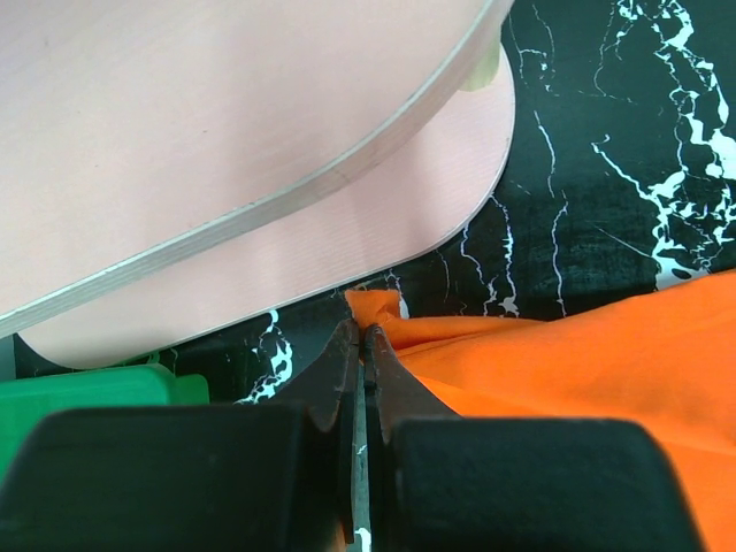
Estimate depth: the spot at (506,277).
27.1 centimeters.
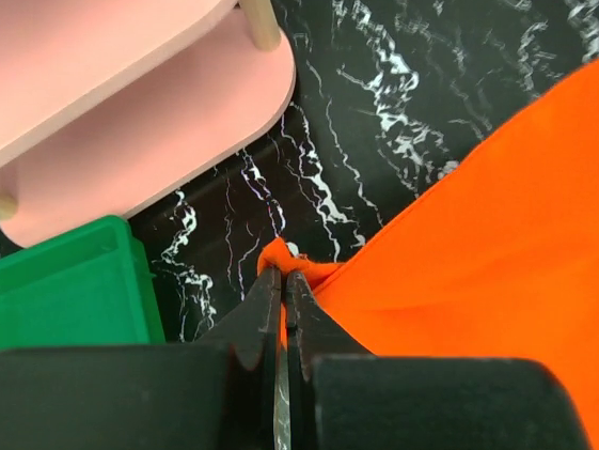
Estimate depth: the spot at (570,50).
43.6 centimeters.
